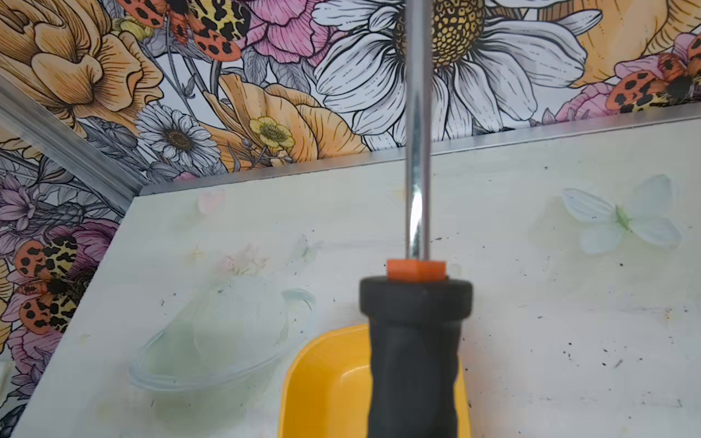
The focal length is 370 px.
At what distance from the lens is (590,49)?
1.266 ft

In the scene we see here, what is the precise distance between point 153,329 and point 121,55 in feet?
1.08

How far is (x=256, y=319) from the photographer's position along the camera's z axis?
0.46 m

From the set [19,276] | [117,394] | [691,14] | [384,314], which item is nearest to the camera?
[384,314]

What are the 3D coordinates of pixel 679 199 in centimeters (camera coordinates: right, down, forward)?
(32.9, -2.0, 32.7)

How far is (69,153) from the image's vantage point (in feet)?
2.38

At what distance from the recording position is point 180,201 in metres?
0.66

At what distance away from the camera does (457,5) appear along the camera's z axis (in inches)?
15.51

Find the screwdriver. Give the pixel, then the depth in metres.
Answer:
(415,367), 0.073 metres

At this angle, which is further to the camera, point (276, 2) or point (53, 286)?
point (53, 286)

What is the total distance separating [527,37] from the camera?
0.40m

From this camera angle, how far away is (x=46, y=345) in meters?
0.66

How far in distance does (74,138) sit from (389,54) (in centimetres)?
54.9

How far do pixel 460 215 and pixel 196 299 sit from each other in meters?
0.36

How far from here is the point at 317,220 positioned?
512 mm

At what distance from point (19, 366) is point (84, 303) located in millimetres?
131

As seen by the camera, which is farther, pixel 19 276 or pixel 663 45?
pixel 19 276

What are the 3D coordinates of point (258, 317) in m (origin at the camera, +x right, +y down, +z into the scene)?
(-0.107, 0.115, 0.463)
